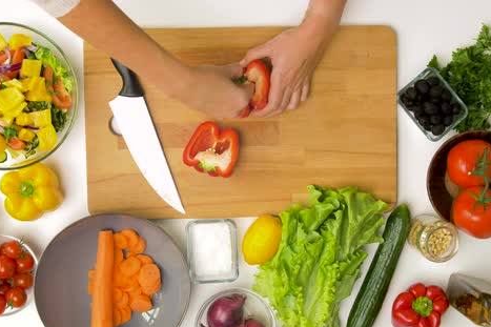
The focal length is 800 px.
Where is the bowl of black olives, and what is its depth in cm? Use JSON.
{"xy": [432, 104], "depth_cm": 112.5}
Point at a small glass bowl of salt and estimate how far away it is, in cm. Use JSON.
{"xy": [212, 250], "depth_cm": 116.1}
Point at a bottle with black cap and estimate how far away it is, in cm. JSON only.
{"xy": [483, 304], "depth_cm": 110.6}
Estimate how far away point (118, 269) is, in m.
1.152
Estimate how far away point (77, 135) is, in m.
1.165
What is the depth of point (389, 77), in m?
1.171
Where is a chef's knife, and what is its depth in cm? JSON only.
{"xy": [143, 137], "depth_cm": 115.0}
